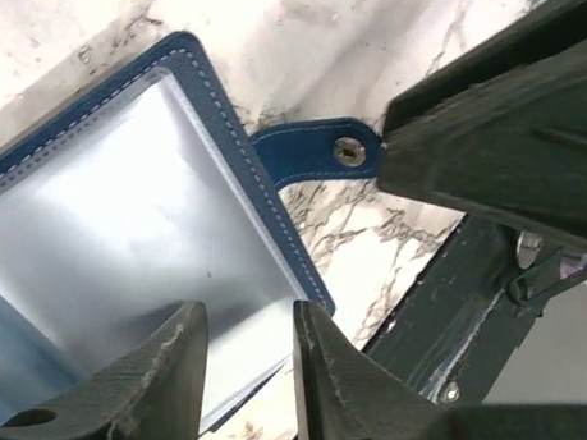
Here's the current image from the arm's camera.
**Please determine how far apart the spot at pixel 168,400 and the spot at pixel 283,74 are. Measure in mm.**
116

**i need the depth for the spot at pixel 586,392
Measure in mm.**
499

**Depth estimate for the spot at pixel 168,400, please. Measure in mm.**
91

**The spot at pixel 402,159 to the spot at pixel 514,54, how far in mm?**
40

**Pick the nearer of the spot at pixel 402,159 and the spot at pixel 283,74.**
spot at pixel 402,159

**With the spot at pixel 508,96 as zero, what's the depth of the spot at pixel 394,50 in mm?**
97

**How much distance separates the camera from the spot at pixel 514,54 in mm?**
138

